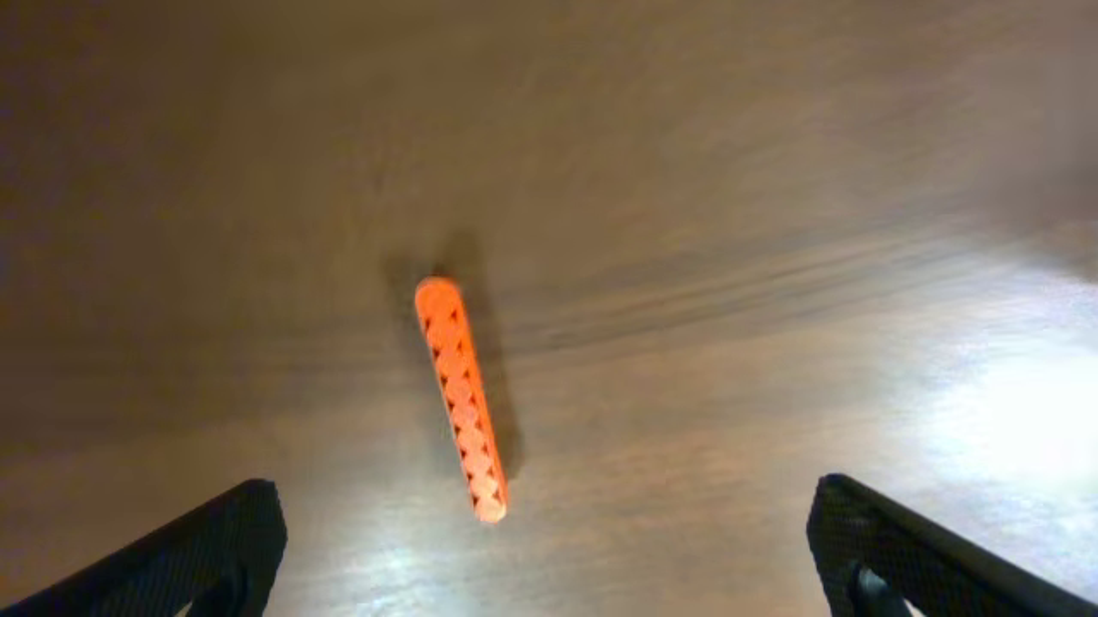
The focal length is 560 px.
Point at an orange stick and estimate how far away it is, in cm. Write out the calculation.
Position in the image: (458, 398)
Opposite edges: (445, 404), (484, 393)
Apparent span = √((484 − 445)² + (404 − 393)²) = 41 px
Real span ≈ 1.8 cm
Depth = focal length × real span / apparent span = 560 × 1.8 / 41 = 24.6 cm
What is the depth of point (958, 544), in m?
0.069
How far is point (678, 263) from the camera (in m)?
0.250
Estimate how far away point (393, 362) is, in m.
0.268
